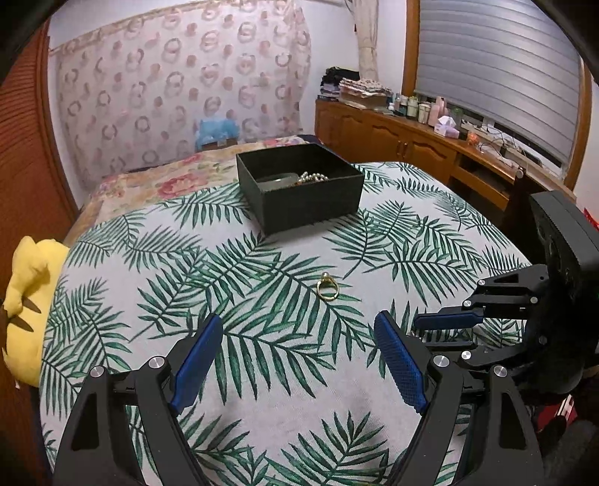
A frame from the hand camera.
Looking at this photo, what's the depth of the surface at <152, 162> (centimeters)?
161.8 cm.

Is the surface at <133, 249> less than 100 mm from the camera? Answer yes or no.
No.

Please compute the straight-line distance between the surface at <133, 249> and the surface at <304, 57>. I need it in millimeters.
2247 mm.

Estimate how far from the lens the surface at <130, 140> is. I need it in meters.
1.384 m.

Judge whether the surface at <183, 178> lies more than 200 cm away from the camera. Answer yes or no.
No.

